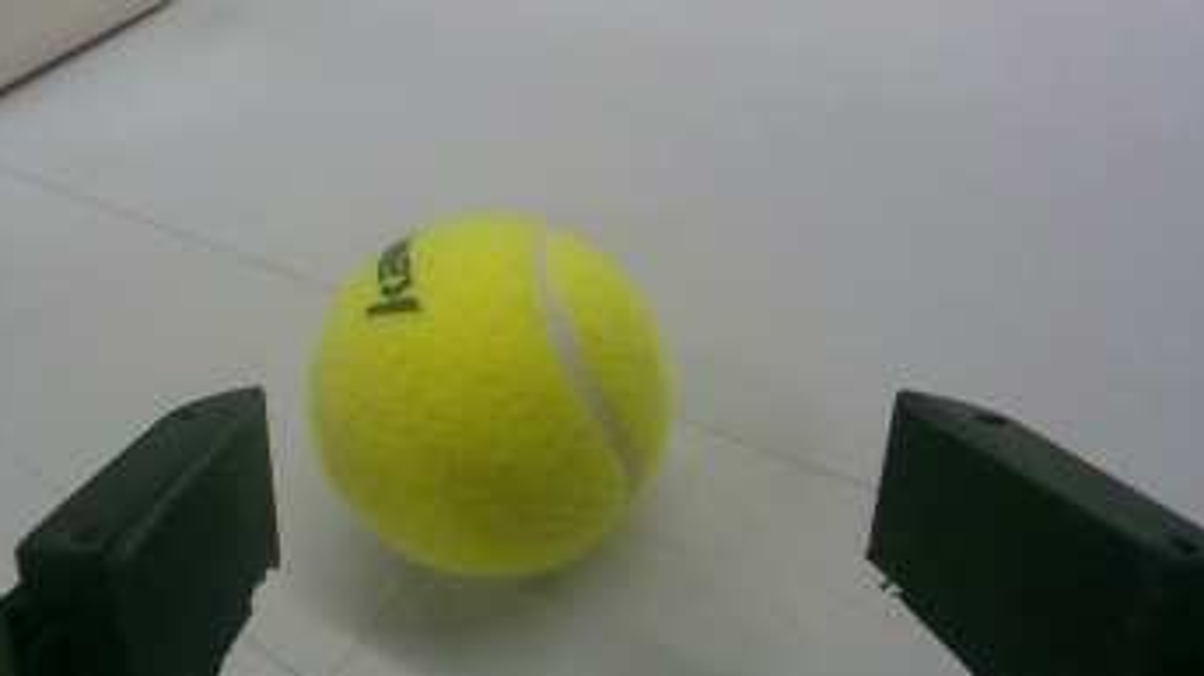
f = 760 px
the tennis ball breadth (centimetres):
6.1
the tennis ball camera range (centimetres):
11.5
